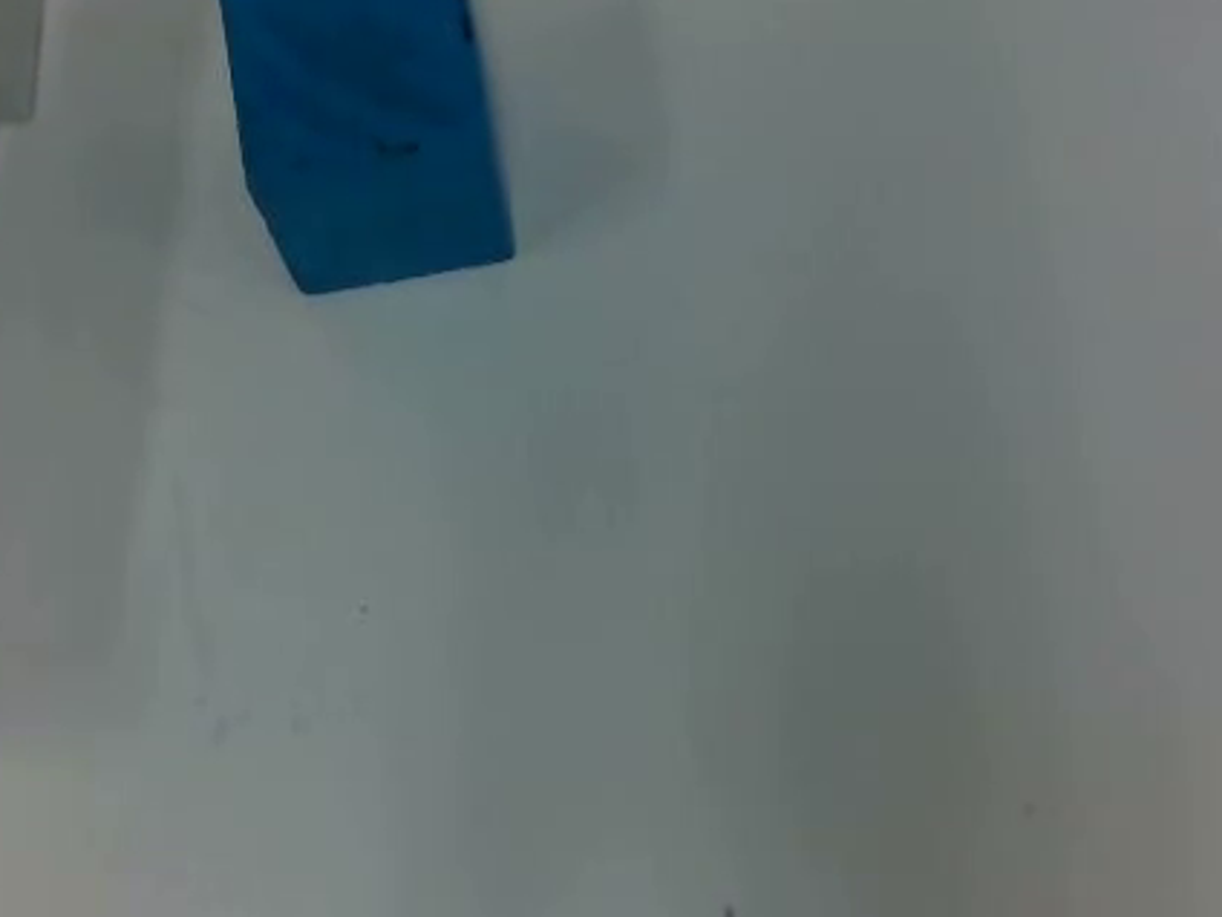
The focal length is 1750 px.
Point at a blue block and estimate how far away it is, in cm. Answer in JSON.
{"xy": [367, 111], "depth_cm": 34.8}
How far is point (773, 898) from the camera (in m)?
0.355
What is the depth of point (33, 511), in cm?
38.7
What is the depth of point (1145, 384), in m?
0.375
